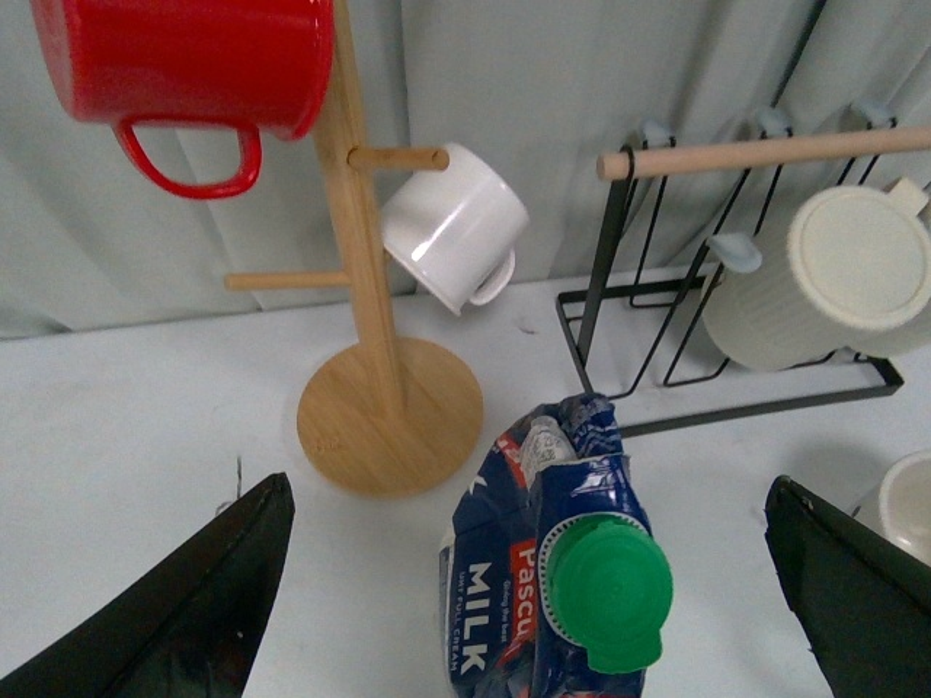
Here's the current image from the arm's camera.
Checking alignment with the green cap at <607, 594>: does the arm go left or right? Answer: Right
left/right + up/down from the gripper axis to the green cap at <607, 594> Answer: Right: 2.4 cm and down: 4.5 cm
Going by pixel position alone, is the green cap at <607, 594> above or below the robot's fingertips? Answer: Below
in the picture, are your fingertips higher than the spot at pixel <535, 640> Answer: Yes
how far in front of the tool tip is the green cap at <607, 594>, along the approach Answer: 1.1 cm
